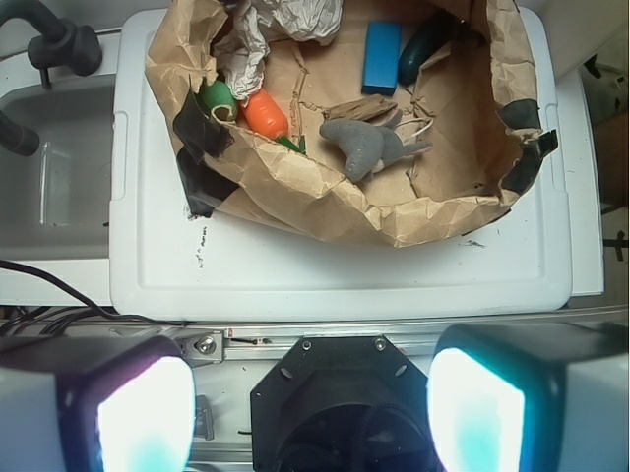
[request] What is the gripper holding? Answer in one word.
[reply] Nothing
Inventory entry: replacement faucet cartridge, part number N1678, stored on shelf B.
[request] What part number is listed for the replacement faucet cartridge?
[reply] The part number listed is N1678.
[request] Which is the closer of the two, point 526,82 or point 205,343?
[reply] point 526,82
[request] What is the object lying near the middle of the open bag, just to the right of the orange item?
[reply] A grey stuffed toy
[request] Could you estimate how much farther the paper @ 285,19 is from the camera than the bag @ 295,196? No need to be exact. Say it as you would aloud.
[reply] seventy millimetres
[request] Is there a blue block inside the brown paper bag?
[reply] Yes, there is a blue block inside the bag.
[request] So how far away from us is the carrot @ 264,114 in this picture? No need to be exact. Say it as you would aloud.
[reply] two hundred fifty-six millimetres
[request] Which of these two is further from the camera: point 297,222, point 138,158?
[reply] point 138,158
